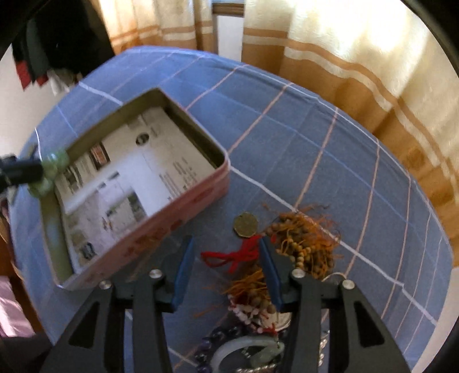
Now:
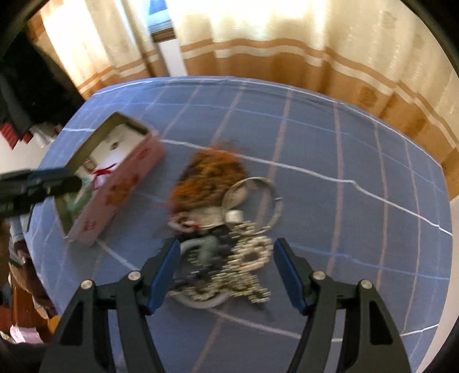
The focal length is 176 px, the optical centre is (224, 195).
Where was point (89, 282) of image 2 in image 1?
on the gripper
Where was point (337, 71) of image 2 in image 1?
[399, 122]
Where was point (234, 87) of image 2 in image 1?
[324, 115]
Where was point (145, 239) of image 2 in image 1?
[183, 316]
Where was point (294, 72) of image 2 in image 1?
[356, 103]
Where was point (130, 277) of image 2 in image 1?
on the gripper
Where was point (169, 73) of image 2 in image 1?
[217, 51]
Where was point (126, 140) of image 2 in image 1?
[163, 136]
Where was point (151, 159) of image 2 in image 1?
[208, 200]
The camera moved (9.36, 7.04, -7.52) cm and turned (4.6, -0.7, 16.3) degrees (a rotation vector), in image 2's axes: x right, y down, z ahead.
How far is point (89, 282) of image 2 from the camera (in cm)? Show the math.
Same point in image 1: it moves with the camera, so can't triangulate
Depth ≈ 6.0 cm
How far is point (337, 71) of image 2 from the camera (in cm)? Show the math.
Same point in image 1: (399, 122)
Lens distortion: too large to triangulate
Depth ≈ 39.7 cm
